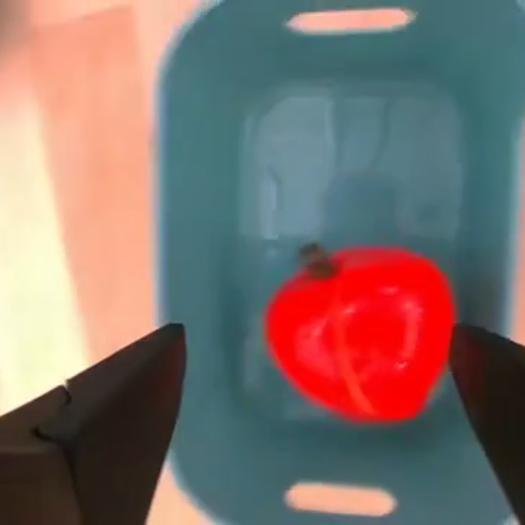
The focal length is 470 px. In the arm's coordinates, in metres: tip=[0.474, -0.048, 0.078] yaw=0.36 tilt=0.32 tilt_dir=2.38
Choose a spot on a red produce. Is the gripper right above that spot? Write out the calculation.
Red produce: pixel (362, 331)
Going straight down, the gripper lands at: (327, 328)
Offset right in the picture ≈ 0.009 m
Offset up in the picture ≈ 0.000 m
Picture right, in the arm's axes = (cos(yaw), sin(yaw)) = (cos(0.36), sin(0.36)) = (0.936, 0.352)
Picture up, in the arm's axes = (-sin(yaw), cos(yaw)) = (-0.352, 0.936)
Move = offset right · picture right + offset up · picture up = 0.009 · (0.936, 0.352) + 0.000 · (-0.352, 0.936) = (0.008, 0.003) m
New position = tip + move = (0.474, -0.048) + (0.008, 0.003) = (0.482, -0.045) m
Length of the move = √(0.008² + 0.003²) = 0.009 m
Lined up (within 0.02 m)? 0.009 < 0.02, so yes
